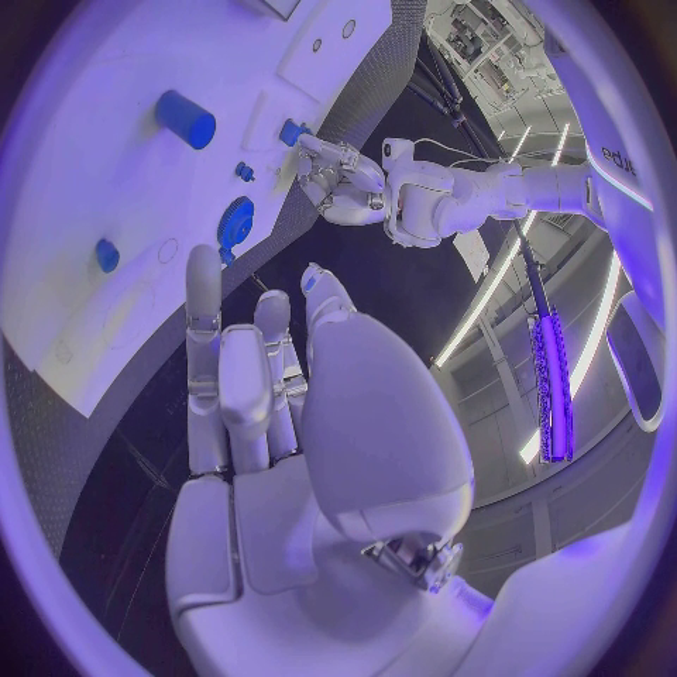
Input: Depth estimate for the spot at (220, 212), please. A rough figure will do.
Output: 18cm
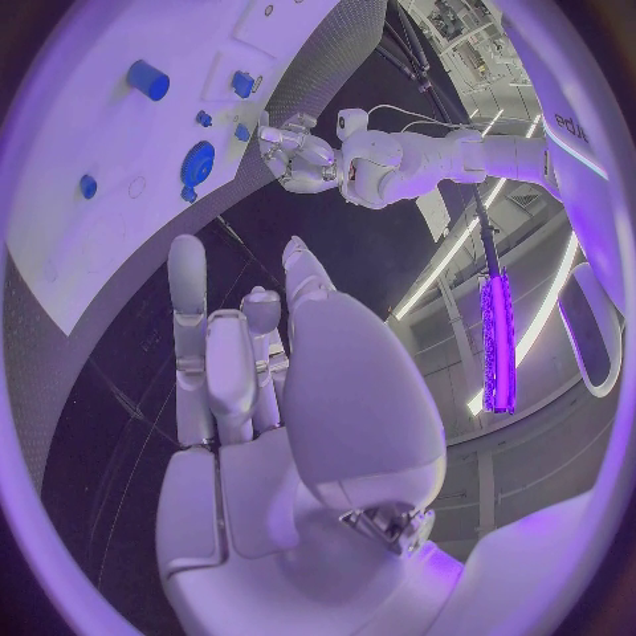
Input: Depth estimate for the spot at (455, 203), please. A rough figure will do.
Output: 96cm
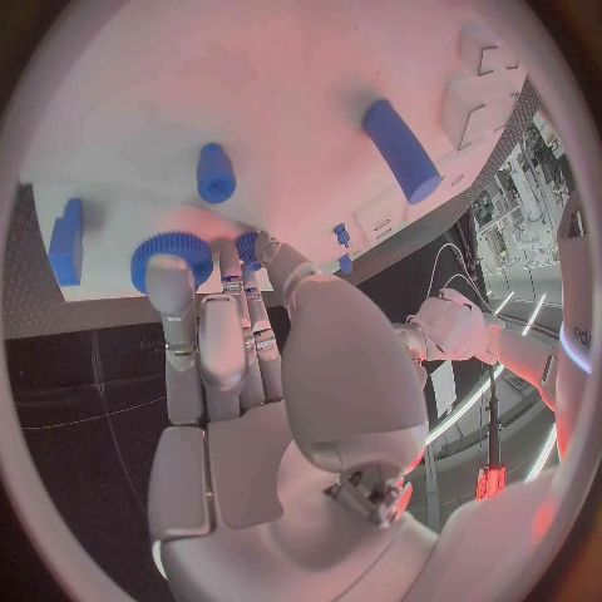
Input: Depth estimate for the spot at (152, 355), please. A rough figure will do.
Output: 54cm
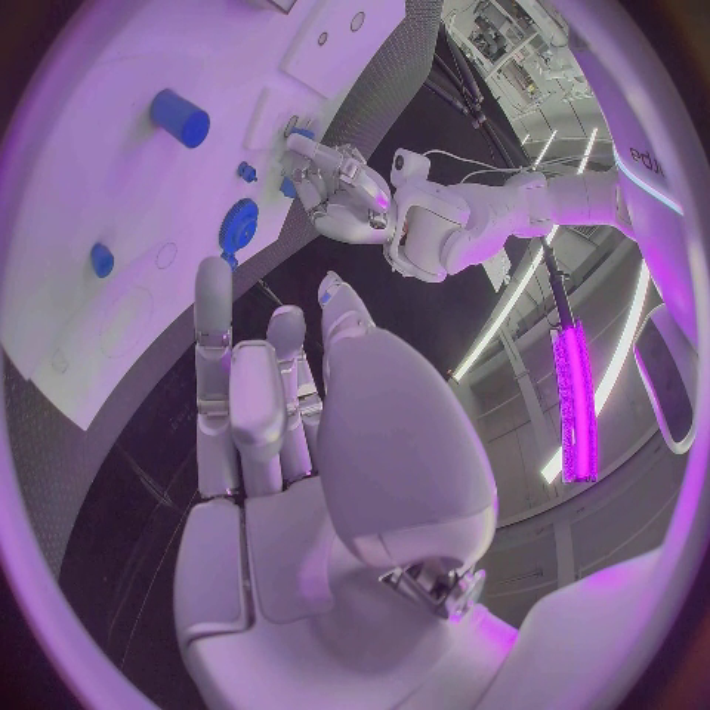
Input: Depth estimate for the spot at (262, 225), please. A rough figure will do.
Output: 29cm
